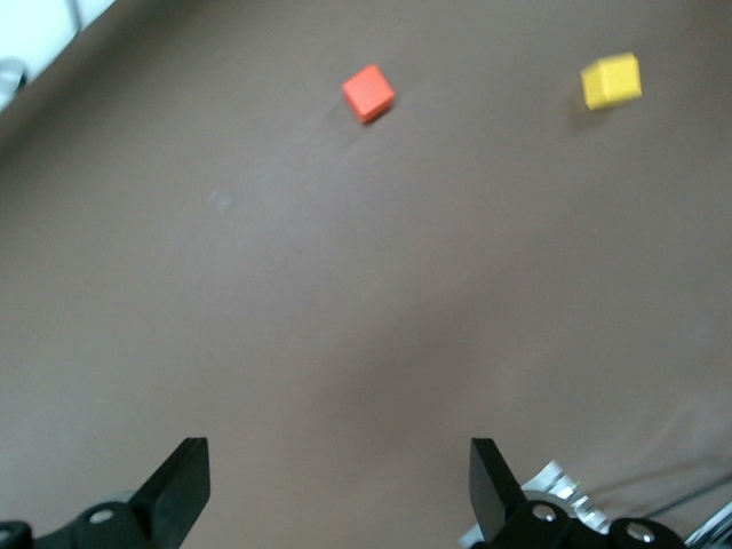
Input: How wide should I open the fingers to get around the orange block? Roughly is fine. Answer in a sentence.
Output: I'd say 6 centimetres.
